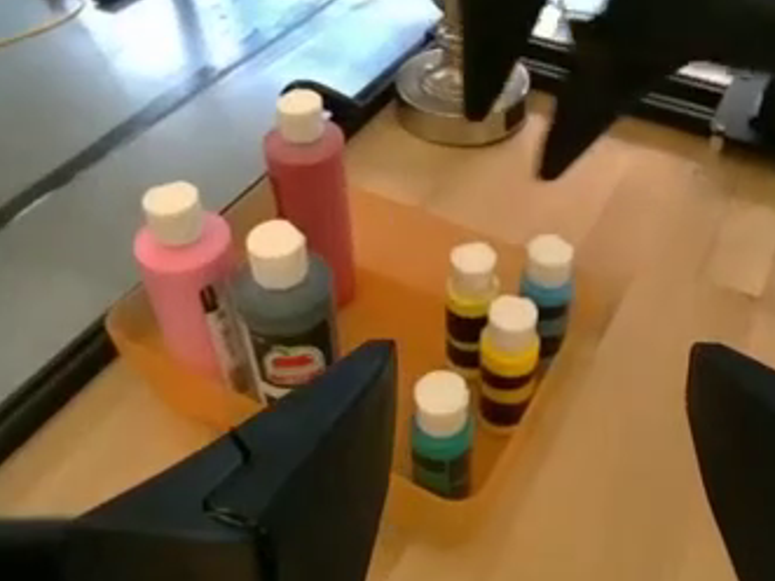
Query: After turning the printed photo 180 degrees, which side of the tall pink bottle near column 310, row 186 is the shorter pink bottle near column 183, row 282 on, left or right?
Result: right
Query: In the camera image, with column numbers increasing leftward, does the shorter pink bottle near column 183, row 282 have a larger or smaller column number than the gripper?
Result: larger
